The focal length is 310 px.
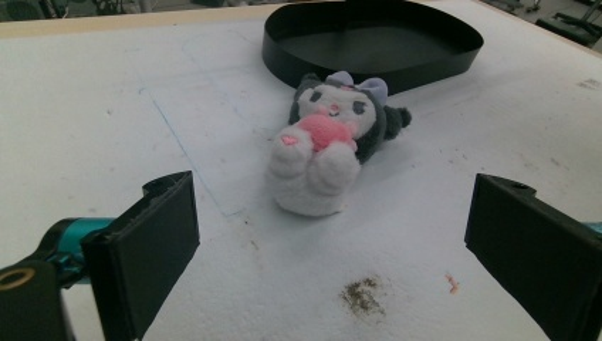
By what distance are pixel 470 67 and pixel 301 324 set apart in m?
0.386

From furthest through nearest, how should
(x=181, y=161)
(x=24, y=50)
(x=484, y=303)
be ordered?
(x=24, y=50), (x=181, y=161), (x=484, y=303)

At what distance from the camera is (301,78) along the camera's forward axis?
278 millimetres

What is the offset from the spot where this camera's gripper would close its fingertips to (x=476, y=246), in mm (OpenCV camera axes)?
(41, 14, -25)

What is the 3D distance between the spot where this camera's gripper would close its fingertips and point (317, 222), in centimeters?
8.1

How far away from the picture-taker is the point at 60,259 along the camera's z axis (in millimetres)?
64

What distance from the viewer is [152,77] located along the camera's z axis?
26.7 centimetres

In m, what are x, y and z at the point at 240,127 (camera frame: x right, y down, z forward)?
(-0.047, -0.034, 0.241)

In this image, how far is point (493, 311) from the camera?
16.9 cm

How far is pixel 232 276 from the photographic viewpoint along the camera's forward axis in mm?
160

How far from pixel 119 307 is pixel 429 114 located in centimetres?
29.8

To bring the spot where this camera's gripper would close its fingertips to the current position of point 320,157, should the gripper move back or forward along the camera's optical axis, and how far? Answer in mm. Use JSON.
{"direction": "forward", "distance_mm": 43}

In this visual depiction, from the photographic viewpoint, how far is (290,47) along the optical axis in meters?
0.343

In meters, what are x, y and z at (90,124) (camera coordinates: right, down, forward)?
(-0.150, -0.033, 0.217)

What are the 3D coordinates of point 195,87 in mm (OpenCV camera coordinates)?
(-92, -72, 267)

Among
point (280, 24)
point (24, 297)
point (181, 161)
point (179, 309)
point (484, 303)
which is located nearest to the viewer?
point (24, 297)

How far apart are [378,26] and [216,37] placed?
0.229 metres

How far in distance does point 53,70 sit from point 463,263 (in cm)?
34.1

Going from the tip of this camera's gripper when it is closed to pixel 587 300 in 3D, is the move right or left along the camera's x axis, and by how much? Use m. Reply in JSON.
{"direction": "right", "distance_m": 0.045}

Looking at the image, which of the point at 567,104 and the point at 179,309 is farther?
the point at 567,104

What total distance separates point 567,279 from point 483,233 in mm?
24

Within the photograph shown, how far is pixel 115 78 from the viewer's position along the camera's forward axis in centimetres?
25.8

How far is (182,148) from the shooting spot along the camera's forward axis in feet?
0.706

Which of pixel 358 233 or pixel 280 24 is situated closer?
pixel 358 233

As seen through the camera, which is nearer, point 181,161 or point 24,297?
point 24,297

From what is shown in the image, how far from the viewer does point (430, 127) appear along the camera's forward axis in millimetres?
283

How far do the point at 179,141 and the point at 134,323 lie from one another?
0.173 metres
